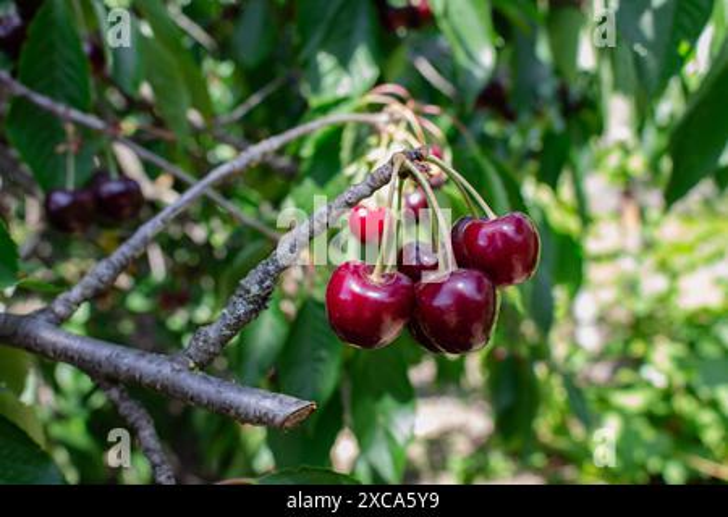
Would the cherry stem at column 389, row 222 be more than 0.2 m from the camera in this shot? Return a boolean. True
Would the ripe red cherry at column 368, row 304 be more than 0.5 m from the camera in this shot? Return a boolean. False
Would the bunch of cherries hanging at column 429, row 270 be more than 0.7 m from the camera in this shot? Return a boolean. False
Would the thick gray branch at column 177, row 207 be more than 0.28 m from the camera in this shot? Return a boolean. True
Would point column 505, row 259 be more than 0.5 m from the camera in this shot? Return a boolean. False
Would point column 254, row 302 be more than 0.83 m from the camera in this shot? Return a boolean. False
